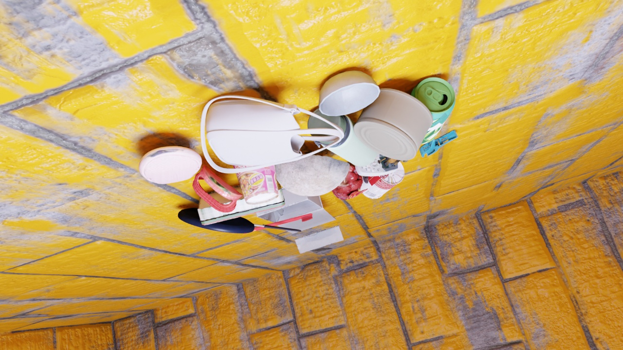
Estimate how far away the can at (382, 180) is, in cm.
125.1
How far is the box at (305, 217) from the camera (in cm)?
140.2
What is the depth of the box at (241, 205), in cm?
108.7
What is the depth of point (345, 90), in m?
0.737
